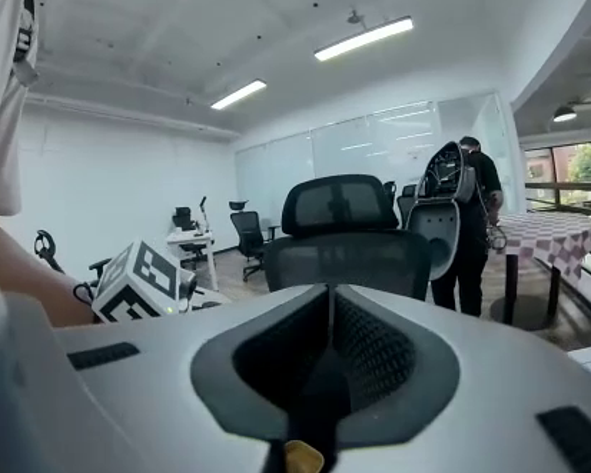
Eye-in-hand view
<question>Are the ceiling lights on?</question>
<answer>Yes, the ceiling lights are on.</answer>
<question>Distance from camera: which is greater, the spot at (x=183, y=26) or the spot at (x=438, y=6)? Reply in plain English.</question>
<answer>Seen from the camera, of the spot at (x=183, y=26) and the spot at (x=438, y=6) the further one is the spot at (x=183, y=26).</answer>
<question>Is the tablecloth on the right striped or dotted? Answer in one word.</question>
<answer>Chequered.</answer>
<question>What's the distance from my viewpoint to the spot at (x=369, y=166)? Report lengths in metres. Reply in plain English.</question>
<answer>As far as I can tell, the spot at (x=369, y=166) is 3.03 m from the camera.</answer>
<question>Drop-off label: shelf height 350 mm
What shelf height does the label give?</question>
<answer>350 mm.</answer>
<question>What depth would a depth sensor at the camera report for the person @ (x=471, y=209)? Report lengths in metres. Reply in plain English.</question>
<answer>The range from the camera to the person @ (x=471, y=209) is 0.96 m.</answer>
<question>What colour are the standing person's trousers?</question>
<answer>Black.</answer>
